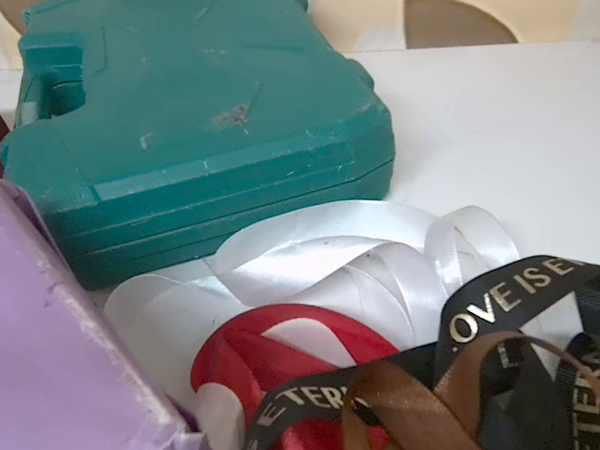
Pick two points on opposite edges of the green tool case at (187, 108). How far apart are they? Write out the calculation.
Actual span ~ 18.2 cm
Edge pixels: (4, 165), (348, 59)
Apparent span = sqrt((348 - 4)**2 + (165 - 59)**2) = 360 px
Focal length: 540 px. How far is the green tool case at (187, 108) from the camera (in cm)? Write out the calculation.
Distance = focal length * actual span / apparent span = 540 * 18.2 / 360 = 27.3 cm
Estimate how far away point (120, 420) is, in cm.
12.9
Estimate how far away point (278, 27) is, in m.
0.337
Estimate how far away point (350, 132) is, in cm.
26.3
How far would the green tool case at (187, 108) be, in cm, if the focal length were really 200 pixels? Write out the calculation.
Distance = focal length * actual span / apparent span = 200 * 18.2 / 360 = 10.1 cm
